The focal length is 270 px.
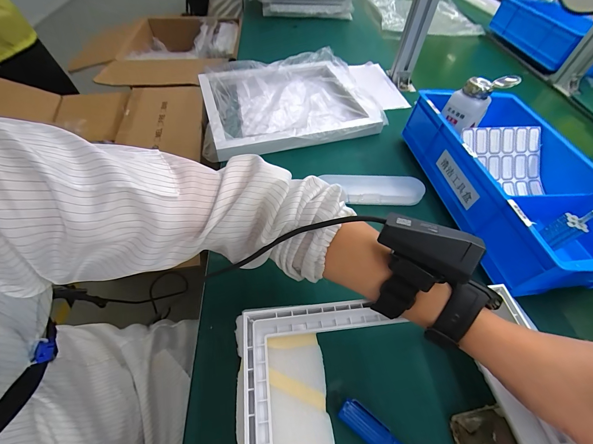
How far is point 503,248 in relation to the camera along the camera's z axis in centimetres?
33.0

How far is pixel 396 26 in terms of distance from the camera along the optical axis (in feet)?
3.022

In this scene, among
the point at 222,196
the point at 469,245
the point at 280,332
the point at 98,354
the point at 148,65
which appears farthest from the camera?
the point at 148,65

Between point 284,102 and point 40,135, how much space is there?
47.1 centimetres

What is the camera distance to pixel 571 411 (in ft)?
0.584

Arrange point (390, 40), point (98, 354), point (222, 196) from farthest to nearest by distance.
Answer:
point (390, 40)
point (98, 354)
point (222, 196)

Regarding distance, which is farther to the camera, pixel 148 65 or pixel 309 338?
pixel 148 65

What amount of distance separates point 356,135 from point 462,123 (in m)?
0.175

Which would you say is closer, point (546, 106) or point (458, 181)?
point (458, 181)

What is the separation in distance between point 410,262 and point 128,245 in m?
0.219

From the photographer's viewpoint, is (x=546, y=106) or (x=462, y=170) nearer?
(x=462, y=170)

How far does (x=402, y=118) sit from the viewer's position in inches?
21.91

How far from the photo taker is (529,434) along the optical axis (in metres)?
0.230

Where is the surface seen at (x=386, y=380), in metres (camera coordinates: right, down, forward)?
(0.095, 0.168, 0.287)

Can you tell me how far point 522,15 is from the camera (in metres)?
0.758

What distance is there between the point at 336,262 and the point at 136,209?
16.6 centimetres

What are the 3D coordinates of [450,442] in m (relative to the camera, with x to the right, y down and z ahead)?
(0.145, 0.209, 0.257)

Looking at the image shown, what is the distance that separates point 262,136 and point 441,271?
0.384 meters

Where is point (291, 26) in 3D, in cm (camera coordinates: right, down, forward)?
(-1.5, -66.5, 92.6)

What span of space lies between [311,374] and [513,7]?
109.3cm

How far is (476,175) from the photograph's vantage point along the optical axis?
0.364 meters

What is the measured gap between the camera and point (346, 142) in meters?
0.525

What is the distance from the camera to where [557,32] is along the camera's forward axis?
67.5 cm
